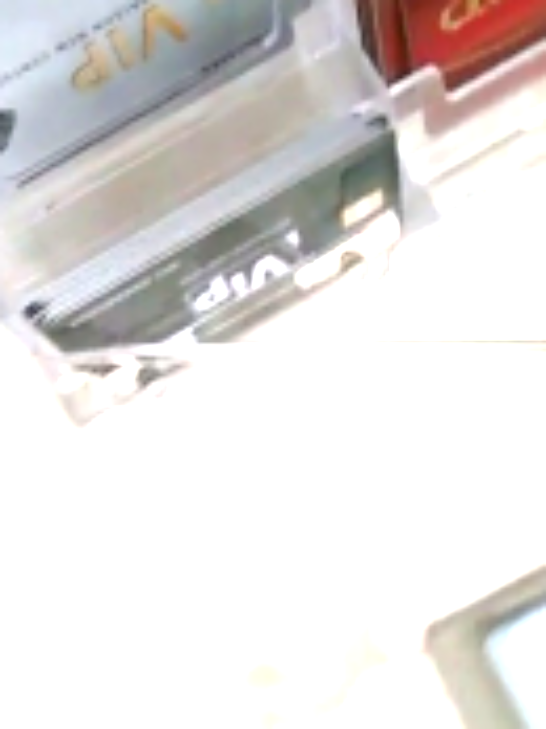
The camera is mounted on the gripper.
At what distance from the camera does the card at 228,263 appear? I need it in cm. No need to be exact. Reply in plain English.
Approximately 23 cm.

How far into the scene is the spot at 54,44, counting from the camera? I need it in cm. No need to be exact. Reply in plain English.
Depth: 20 cm.

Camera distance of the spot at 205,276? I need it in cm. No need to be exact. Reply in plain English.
Somewhere near 23 cm.

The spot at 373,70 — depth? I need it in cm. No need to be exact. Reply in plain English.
Looks like 22 cm.

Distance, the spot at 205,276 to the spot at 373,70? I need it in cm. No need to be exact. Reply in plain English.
Best guess: 6 cm.

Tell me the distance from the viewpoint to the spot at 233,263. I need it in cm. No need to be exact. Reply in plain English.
About 23 cm from the camera.

